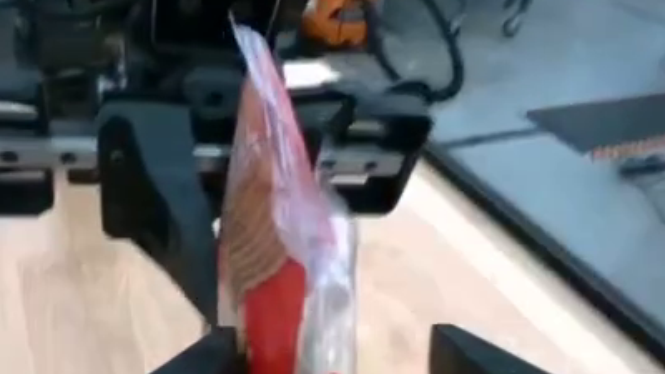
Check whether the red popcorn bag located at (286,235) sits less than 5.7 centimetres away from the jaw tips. Yes.
